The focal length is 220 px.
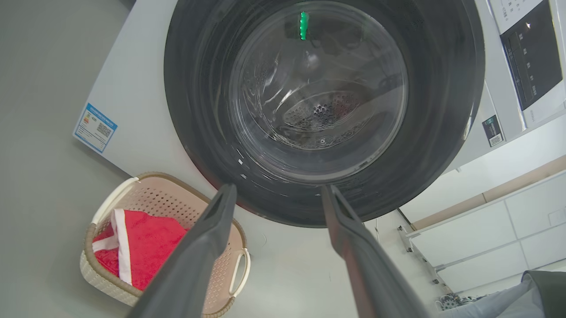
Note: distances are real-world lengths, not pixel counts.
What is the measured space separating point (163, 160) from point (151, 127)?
0.075m

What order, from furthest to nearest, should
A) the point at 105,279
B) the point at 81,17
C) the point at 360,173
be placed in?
the point at 81,17, the point at 360,173, the point at 105,279

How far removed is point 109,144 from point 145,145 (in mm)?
83

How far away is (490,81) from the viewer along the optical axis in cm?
29.8

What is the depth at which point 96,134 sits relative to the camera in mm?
426

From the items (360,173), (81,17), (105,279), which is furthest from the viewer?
(81,17)

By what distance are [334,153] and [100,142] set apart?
488mm

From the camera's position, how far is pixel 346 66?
1.147ft

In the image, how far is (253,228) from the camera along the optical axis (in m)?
0.567

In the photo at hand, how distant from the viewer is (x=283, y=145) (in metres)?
0.447

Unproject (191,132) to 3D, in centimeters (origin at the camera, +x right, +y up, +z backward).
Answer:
(-16.6, 6.7, -37.6)

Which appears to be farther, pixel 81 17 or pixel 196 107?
pixel 81 17

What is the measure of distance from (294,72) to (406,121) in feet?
0.665

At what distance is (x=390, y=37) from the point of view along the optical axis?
0.993 feet

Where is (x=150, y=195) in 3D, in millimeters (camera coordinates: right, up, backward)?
(-281, -51, -441)

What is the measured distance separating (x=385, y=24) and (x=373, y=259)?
34.6cm

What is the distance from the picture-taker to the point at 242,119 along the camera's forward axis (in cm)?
40.9

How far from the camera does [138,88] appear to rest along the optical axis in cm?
36.8

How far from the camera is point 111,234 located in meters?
0.367

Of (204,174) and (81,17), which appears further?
(81,17)

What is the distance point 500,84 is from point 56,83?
0.896m

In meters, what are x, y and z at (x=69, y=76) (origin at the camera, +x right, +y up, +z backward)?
(-0.559, 0.245, -0.520)
